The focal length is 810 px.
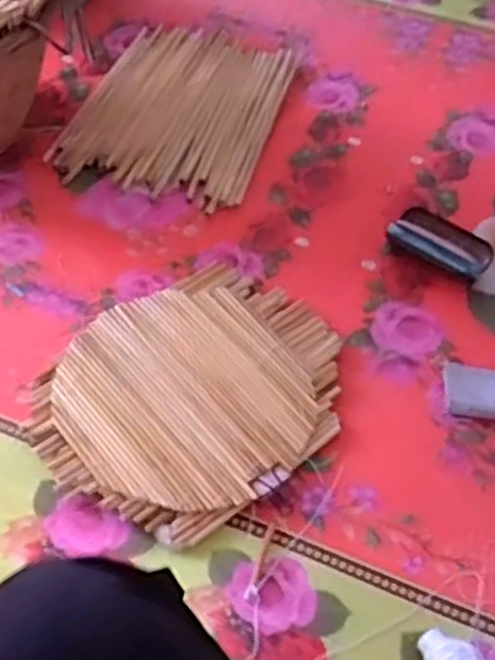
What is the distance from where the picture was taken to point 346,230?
125.9cm

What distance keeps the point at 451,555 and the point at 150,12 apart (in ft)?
4.058

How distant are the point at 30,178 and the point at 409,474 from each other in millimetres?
763

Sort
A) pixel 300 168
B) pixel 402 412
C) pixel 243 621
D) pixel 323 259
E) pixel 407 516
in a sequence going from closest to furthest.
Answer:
pixel 243 621 → pixel 407 516 → pixel 402 412 → pixel 323 259 → pixel 300 168

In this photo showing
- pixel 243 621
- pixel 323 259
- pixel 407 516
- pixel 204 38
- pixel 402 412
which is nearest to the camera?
pixel 243 621

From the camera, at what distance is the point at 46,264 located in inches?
48.27

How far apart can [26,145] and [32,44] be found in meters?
0.249

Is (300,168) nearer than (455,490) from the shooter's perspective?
No

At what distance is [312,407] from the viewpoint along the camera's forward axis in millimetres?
1053

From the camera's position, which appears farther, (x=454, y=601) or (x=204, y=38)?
(x=204, y=38)

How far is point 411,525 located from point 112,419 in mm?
389

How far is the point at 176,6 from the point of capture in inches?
65.66

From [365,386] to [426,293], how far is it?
19.7 cm

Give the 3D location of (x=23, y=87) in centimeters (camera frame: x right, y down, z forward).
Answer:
(-35.0, -37.8, 127.5)

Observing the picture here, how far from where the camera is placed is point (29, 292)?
47.87 inches

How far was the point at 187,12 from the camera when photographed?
1.657m

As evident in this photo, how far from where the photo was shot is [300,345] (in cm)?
113.3

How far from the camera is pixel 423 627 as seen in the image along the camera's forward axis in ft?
2.907

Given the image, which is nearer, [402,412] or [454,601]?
[454,601]

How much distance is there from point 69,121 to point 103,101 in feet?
0.228

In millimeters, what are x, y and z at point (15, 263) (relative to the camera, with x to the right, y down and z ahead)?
(-353, -101, 1224)

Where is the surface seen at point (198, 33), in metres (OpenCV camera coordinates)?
(-0.096, -0.575, 1.604)

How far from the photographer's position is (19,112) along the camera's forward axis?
1.316 metres
